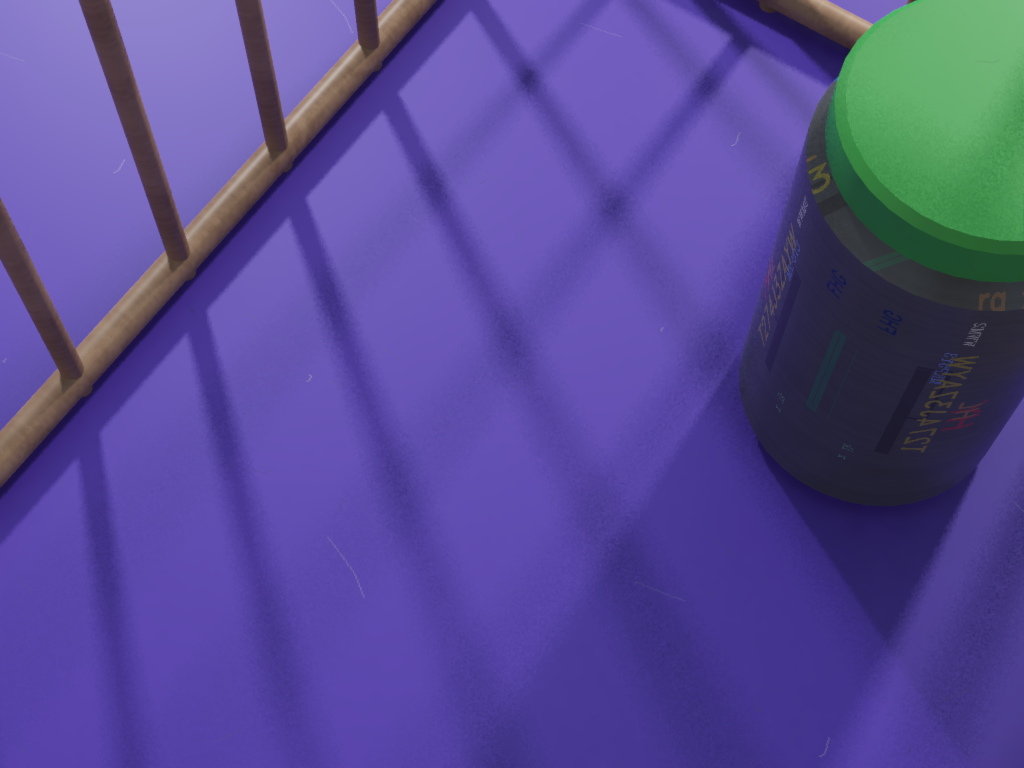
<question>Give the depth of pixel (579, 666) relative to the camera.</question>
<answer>424 mm</answer>
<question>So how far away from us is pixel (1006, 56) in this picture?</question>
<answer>347 mm</answer>
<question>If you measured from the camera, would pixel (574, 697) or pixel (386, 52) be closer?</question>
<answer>Pixel (574, 697)</answer>
